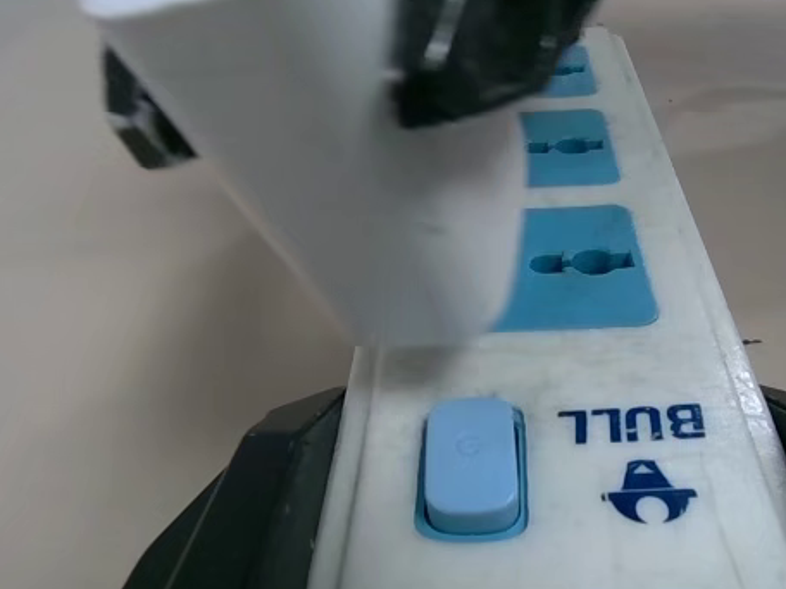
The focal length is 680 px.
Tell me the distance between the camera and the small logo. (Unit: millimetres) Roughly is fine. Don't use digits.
seventy-seven millimetres
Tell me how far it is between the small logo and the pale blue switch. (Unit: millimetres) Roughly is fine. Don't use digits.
twenty millimetres
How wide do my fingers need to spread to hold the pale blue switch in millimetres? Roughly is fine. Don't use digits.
twelve millimetres
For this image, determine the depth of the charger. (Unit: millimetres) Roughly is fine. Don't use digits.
fifty-seven millimetres
